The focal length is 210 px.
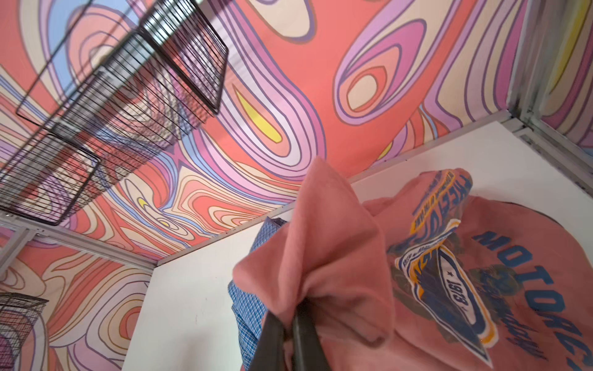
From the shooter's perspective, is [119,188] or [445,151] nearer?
[445,151]

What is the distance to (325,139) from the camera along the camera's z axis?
47.9 cm

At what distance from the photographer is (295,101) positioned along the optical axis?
1.358 feet

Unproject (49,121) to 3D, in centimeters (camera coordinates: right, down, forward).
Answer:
(-42.0, -10.6, 37.0)

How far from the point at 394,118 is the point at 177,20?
42.1 centimetres

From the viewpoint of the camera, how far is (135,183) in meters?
0.560

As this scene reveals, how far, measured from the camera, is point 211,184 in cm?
57.5

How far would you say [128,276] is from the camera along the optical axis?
0.790m

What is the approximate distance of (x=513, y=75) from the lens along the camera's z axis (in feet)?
1.255

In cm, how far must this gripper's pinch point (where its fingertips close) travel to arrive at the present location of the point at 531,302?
33.9

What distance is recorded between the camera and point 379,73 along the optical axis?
1.243 feet

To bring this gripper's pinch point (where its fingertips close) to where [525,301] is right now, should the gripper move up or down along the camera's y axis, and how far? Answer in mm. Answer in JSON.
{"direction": "down", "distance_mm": 80}

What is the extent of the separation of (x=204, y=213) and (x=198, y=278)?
190 mm

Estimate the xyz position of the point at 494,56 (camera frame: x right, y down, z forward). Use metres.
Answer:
(0.366, -0.209, 0.363)

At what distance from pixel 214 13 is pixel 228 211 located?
0.477 metres

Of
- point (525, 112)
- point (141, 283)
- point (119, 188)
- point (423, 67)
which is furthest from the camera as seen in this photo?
point (141, 283)

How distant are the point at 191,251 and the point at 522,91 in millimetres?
956

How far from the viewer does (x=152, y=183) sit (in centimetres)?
56.5

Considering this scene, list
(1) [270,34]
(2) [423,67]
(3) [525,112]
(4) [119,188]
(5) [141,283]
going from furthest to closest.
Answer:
(5) [141,283], (4) [119,188], (3) [525,112], (2) [423,67], (1) [270,34]

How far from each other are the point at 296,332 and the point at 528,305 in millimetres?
345

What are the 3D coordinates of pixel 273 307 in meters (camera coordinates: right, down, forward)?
(-0.004, 0.043, 0.077)

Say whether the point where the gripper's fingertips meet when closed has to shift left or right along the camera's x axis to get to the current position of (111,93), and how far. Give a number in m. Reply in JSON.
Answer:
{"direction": "left", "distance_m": 0.290}

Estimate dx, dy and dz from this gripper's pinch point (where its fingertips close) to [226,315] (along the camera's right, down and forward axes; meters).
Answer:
(-0.147, 0.258, 0.429)

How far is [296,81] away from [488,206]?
0.371 metres

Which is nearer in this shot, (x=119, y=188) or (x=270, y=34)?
(x=270, y=34)

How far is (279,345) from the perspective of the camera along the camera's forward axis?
0.211 ft
